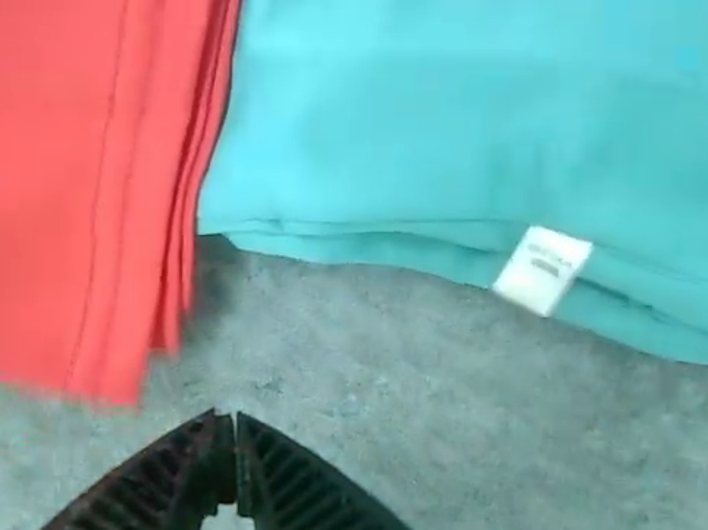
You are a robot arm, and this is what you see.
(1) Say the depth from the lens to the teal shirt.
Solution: 13.6 cm.
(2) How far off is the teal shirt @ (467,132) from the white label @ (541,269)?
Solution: 3.6 cm.
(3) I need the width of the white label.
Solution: 1.5 cm.
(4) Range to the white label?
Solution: 15.0 cm.
